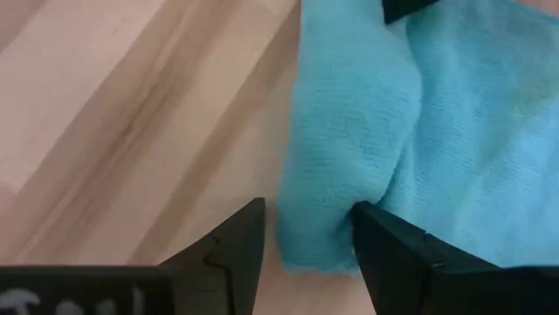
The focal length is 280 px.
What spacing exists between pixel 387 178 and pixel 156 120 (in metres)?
0.092

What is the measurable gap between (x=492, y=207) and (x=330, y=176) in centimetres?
7.9

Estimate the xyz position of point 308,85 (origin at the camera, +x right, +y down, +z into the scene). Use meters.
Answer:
(0.011, -0.026, 0.103)

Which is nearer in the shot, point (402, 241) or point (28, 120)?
point (402, 241)

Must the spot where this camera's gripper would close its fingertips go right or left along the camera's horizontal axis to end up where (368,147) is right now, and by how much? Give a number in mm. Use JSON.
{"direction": "right", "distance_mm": 22}

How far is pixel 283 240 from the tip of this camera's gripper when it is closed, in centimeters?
1.5

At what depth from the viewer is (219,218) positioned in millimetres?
112

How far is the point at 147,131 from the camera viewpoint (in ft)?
0.360

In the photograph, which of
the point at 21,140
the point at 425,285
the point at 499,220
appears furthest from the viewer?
the point at 499,220

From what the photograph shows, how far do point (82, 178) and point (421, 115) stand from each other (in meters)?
0.137

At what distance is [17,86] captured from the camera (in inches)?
4.02

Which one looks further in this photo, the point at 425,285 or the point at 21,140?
the point at 21,140

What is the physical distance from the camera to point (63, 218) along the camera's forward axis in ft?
0.327

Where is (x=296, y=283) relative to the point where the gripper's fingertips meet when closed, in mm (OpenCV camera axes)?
(-3, 33, 8)

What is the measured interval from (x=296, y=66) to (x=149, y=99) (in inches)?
2.46

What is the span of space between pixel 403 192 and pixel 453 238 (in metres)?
0.030

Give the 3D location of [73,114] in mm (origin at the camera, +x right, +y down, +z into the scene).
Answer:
(-77, -17, 105)

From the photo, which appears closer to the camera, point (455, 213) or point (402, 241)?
point (402, 241)

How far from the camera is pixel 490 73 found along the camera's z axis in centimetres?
12.9

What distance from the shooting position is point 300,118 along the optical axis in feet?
0.333

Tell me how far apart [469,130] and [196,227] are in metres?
0.121

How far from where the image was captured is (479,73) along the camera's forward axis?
128 mm

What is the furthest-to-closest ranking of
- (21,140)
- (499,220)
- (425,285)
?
(499,220), (21,140), (425,285)

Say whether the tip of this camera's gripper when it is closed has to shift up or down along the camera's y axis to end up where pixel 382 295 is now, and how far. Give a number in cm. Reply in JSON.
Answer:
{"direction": "down", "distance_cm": 2.3}

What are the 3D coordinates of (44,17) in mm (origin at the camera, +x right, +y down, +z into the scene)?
(-89, -53, 107)

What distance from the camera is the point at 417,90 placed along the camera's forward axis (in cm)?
10.9

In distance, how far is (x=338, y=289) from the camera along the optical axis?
12.0 centimetres
